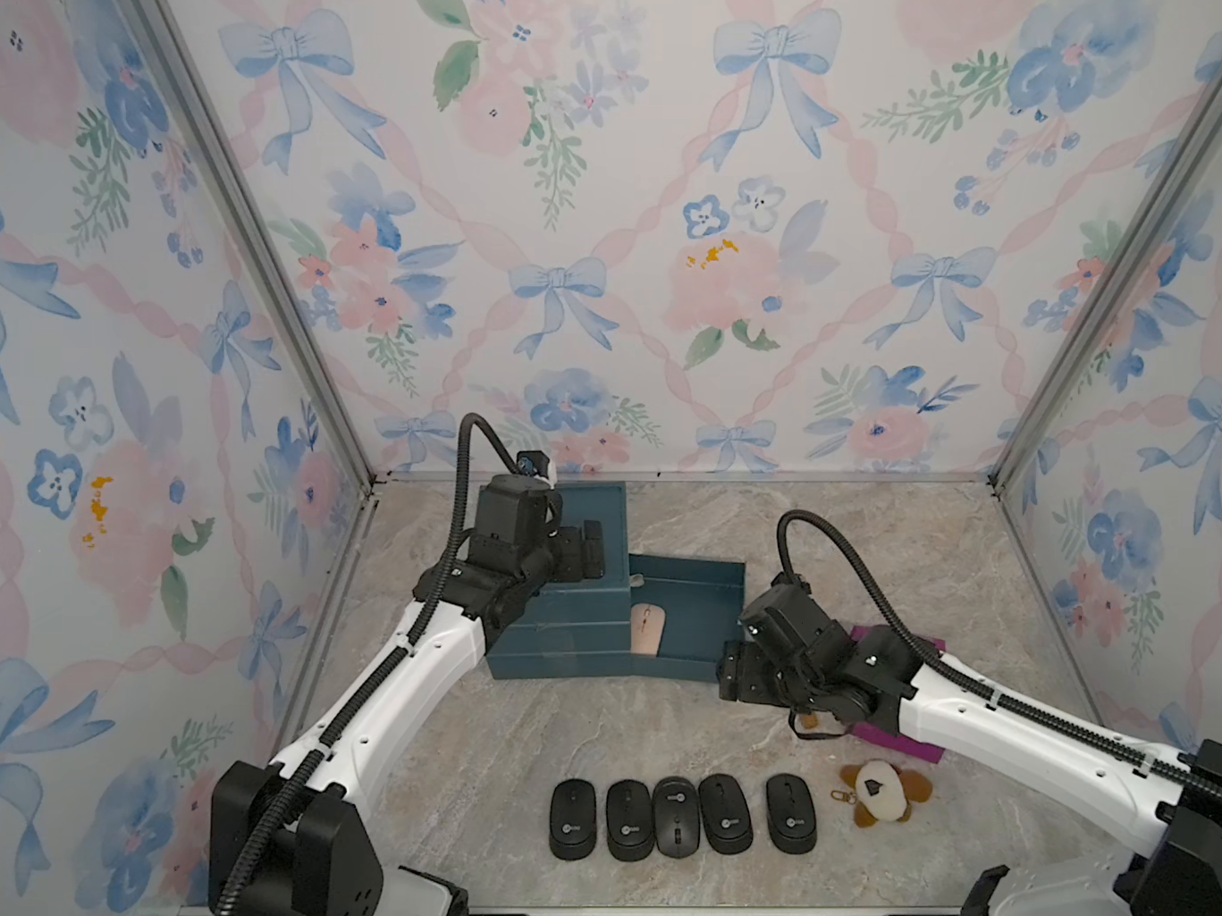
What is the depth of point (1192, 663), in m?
0.837
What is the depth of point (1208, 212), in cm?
81.7
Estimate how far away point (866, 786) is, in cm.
85.1
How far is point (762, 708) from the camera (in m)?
0.954
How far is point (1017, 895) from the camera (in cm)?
62.7
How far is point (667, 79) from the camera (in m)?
0.795
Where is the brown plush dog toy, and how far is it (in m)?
(880, 791), 0.847 m
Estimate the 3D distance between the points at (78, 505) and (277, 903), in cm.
44.0
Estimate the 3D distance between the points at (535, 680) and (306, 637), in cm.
40.0
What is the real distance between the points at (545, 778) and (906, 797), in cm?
46.7
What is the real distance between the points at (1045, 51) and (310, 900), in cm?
109.3
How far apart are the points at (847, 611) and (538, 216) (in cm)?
73.8
